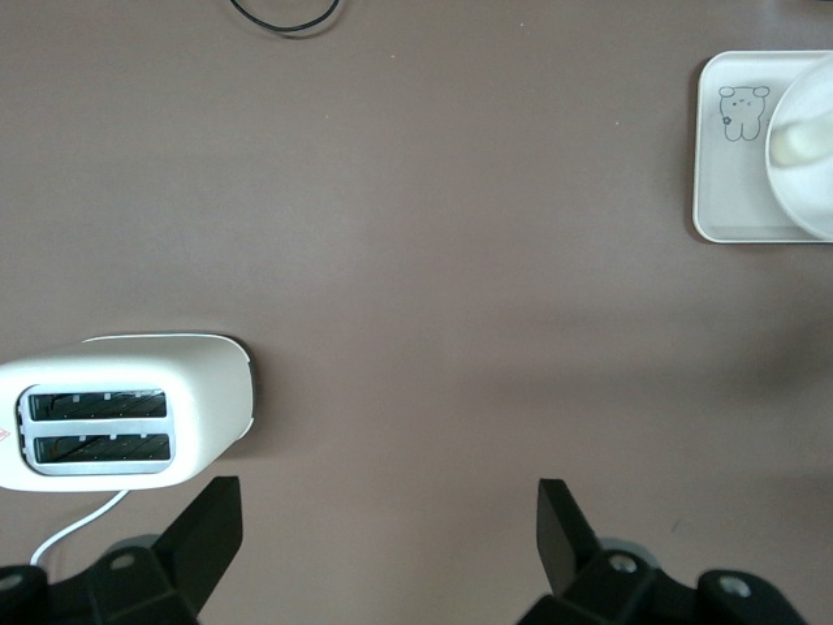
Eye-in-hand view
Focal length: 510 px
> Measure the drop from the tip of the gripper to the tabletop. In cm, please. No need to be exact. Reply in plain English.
To bring its tips level with the tabletop, the hand must descend 46 cm.
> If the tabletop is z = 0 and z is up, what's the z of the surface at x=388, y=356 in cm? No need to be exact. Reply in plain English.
Measured up from the tabletop, the surface at x=388, y=356 is at 0 cm.
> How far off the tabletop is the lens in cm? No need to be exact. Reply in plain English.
The lens's height over the tabletop is 62 cm.
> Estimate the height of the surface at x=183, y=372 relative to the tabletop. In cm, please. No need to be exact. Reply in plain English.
The surface at x=183, y=372 is 14 cm above the tabletop.
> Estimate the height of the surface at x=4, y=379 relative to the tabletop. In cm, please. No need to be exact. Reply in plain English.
The surface at x=4, y=379 is 16 cm above the tabletop.
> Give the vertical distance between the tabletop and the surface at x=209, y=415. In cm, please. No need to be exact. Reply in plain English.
Measured up from the tabletop, the surface at x=209, y=415 is at 13 cm.
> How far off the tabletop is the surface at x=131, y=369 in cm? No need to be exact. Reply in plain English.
The surface at x=131, y=369 is 15 cm above the tabletop.
